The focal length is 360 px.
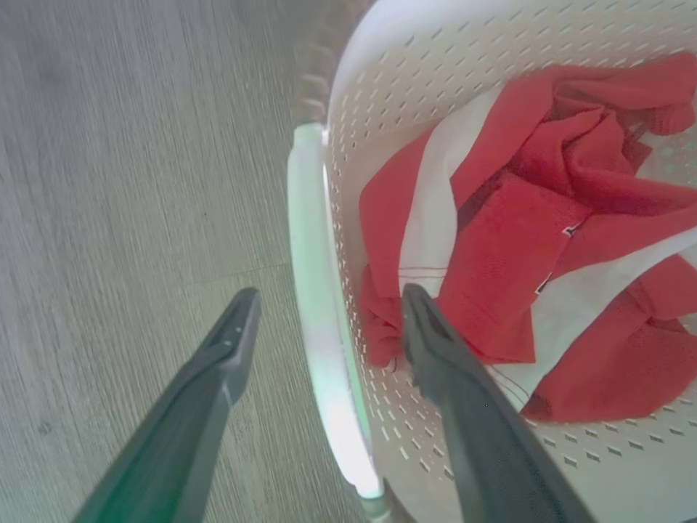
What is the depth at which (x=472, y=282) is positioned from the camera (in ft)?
0.64

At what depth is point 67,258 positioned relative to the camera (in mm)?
248

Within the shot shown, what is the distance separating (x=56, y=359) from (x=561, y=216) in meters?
0.34

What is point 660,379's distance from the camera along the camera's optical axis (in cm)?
19.9

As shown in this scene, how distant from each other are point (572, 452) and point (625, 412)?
0.04 m

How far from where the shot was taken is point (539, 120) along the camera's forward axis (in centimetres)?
19.3

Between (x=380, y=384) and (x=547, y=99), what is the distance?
18.5 centimetres

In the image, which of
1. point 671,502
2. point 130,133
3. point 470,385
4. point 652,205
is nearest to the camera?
point 470,385

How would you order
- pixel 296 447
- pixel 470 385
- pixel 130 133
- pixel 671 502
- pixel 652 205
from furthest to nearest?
pixel 296 447, pixel 130 133, pixel 652 205, pixel 671 502, pixel 470 385

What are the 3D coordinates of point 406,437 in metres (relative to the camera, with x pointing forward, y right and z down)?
(0.180, 0.028, 0.088)

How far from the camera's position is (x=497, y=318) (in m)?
0.19

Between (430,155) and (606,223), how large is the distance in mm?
97

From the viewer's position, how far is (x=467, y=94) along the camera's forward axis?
206mm

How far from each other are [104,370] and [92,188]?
13.3 cm

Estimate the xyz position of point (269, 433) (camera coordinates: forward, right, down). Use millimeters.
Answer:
(274, -60, 131)

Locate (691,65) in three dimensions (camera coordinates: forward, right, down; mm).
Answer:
(198, 200, -114)

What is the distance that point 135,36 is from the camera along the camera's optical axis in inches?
9.32

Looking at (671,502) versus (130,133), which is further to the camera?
(130,133)

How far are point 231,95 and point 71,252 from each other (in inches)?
6.32

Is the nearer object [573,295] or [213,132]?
[573,295]

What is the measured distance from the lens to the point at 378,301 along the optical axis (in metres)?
0.21

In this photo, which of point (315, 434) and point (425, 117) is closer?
point (425, 117)

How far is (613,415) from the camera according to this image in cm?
19.6
